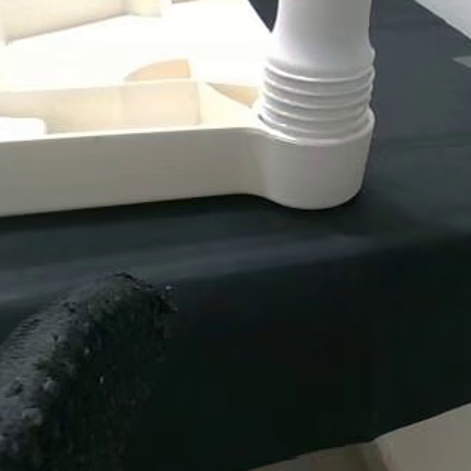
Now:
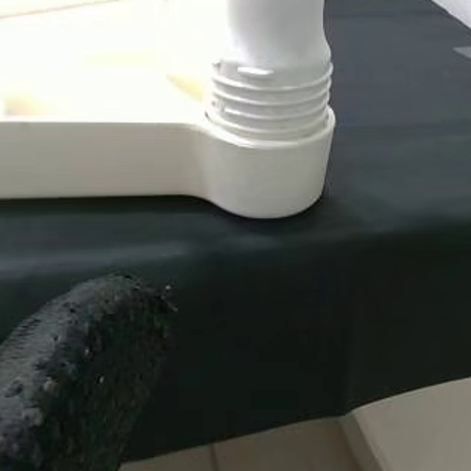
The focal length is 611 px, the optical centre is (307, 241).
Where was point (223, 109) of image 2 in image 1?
moved
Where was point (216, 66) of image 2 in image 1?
moved
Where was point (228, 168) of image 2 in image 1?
moved
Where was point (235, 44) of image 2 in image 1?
moved
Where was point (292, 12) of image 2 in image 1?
moved
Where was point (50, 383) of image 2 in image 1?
on the gripper
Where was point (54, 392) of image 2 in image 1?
on the gripper
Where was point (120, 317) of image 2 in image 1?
on the gripper
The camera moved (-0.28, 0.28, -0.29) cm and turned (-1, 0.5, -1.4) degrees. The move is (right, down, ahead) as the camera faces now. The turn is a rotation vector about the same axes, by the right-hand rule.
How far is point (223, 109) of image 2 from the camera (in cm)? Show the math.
In image 1: it moved, so can't triangulate
Depth by eye ≈ 23.0 cm
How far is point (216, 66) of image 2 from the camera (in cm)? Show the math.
In image 1: it moved, so can't triangulate
Depth by eye ≈ 22.6 cm
